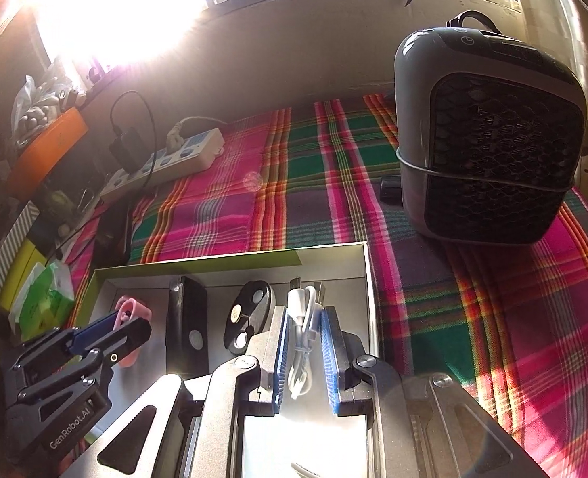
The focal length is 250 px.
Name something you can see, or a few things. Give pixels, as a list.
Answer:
- coiled white USB cable [302,336]

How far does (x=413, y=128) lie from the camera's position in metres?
0.101

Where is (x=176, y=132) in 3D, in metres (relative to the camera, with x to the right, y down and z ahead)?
(-0.177, -0.162, 0.320)

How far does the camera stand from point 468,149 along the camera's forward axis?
0.299 feet

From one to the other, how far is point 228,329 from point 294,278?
0.049m

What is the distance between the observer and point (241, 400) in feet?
0.204

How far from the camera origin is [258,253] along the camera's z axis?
139 mm

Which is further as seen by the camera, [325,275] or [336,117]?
[336,117]

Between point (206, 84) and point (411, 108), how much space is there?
0.400 metres

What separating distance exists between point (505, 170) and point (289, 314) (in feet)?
0.435

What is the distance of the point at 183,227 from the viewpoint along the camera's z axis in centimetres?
23.6

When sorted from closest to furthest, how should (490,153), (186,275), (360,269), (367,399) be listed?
(367,399) < (490,153) < (360,269) < (186,275)

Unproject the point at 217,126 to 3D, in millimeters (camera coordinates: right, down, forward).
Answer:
(-133, -197, 388)

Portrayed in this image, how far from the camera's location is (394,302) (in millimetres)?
136

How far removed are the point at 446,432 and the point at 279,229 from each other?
0.577 ft

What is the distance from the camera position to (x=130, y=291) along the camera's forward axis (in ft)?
0.654

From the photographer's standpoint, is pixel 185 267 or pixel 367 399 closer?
pixel 367 399

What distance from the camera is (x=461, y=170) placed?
0.330ft
